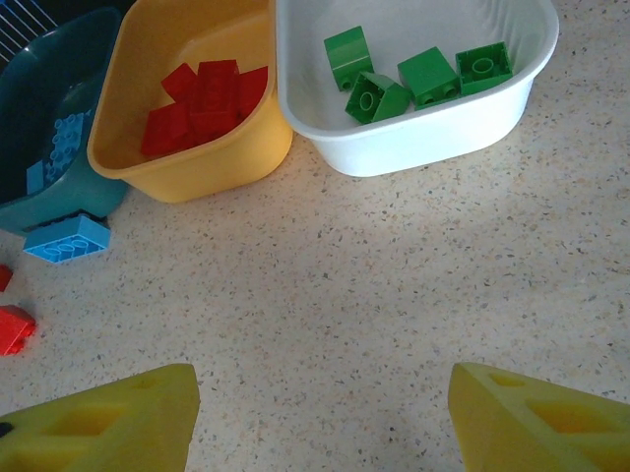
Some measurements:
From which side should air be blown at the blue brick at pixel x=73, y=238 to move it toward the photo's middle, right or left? left
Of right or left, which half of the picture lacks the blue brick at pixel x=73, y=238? right
